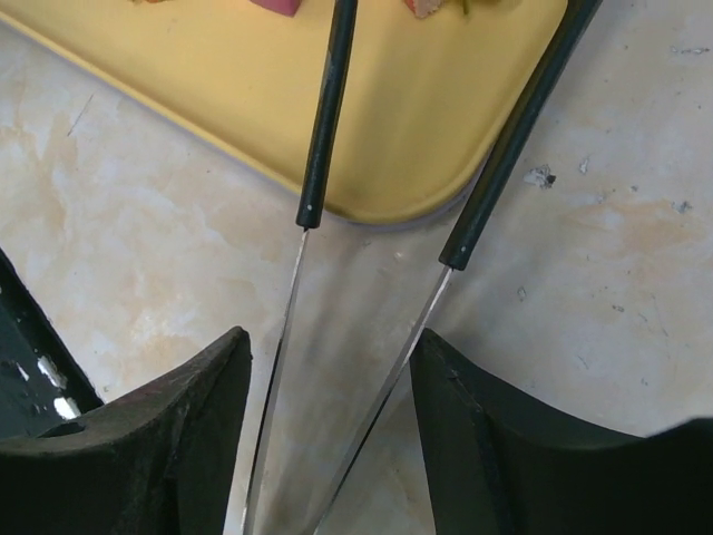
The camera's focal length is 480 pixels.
* **depth at the spot at [583, 243]:** 154 millimetres
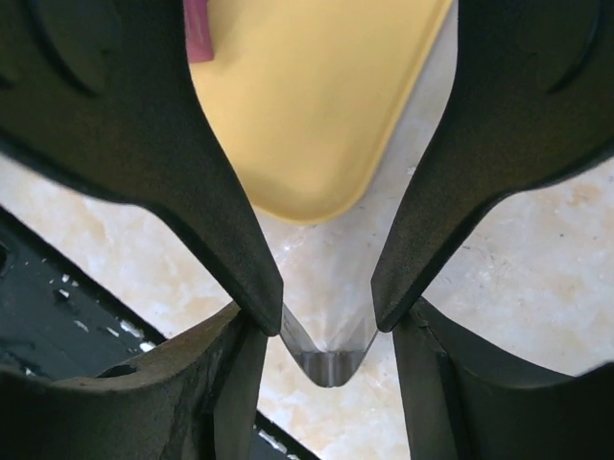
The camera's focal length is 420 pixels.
* **depth at the spot at [313, 322]:** 233 millimetres
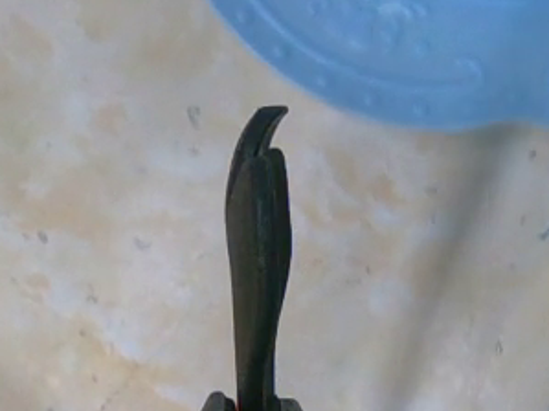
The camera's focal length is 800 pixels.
* **depth at the spot at [197, 85]:** 222 millimetres
